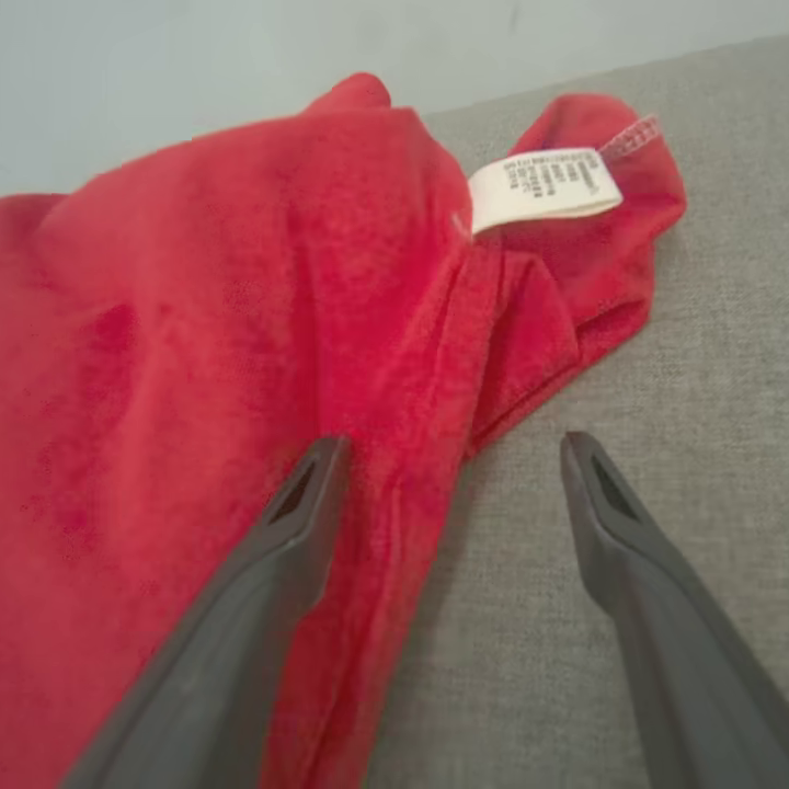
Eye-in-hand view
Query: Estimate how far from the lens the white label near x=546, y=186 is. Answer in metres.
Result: 0.119 m
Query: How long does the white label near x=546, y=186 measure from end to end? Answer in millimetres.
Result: 33 mm
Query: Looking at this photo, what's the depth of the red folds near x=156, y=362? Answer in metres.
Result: 0.105 m
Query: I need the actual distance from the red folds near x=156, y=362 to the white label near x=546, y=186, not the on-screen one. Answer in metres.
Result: 0.090 m
